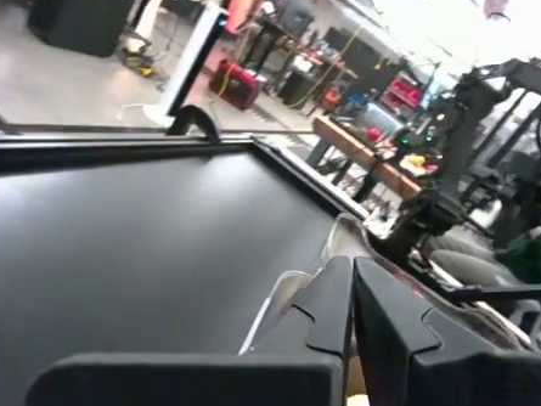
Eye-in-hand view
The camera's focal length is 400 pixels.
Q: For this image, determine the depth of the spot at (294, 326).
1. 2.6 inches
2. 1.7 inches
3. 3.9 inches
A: 1
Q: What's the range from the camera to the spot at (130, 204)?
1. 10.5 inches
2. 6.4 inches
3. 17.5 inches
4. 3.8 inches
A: 3
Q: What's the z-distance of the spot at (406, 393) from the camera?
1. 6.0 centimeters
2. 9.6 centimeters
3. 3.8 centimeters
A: 1
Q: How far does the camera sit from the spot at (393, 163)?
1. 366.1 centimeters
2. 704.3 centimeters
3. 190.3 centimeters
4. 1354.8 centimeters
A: 3
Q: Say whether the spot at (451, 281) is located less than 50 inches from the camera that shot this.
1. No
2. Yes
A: 2
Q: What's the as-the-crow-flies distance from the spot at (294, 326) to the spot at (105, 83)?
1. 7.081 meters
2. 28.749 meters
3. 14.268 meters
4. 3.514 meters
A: 4
